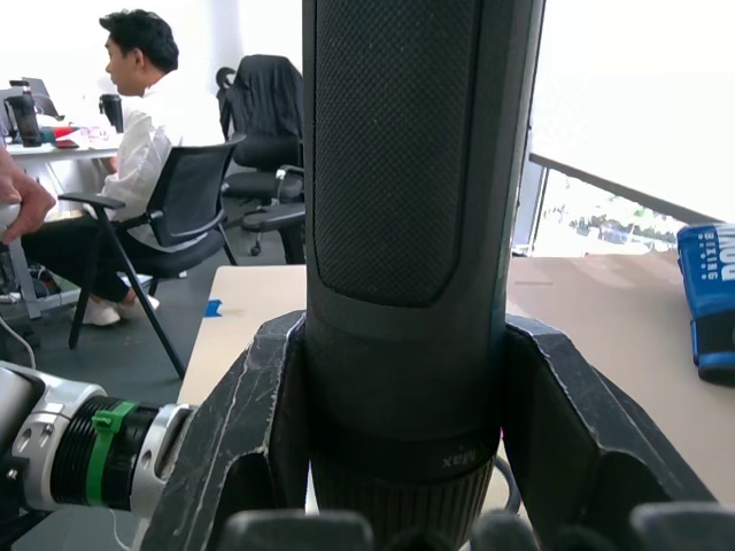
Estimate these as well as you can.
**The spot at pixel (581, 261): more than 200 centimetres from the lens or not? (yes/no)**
No

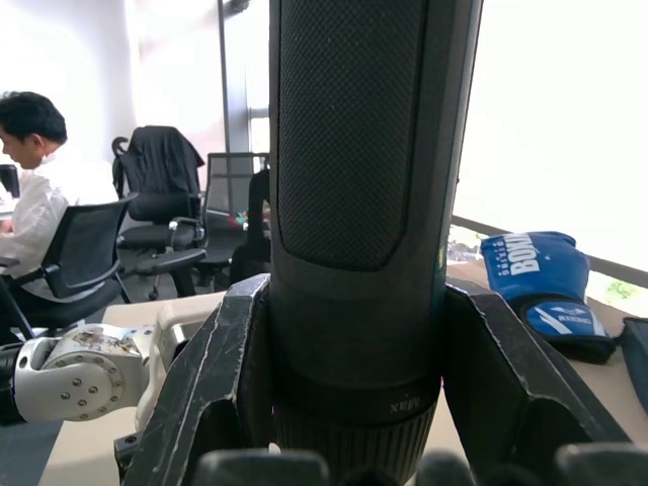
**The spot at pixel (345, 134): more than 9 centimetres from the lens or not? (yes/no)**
No

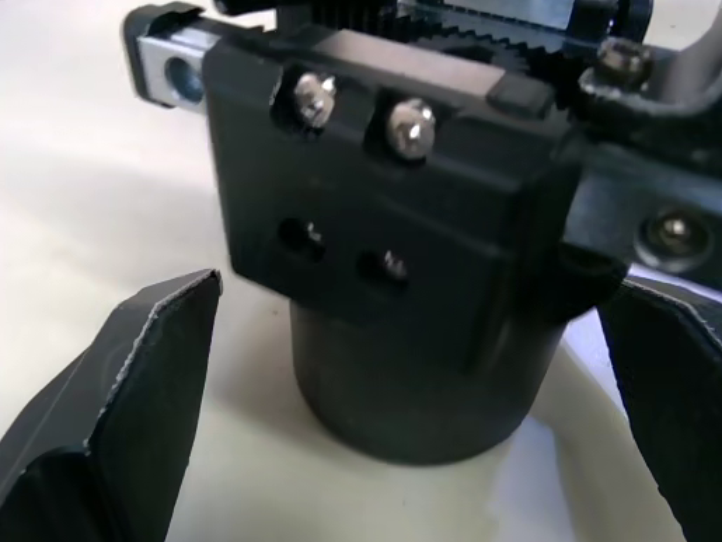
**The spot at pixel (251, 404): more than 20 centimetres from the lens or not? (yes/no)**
No

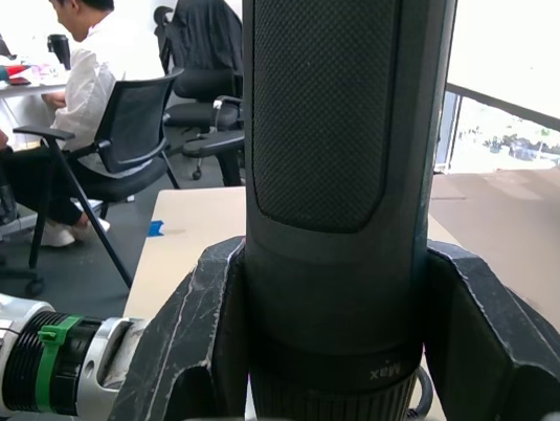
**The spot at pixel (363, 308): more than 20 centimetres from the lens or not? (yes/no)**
No

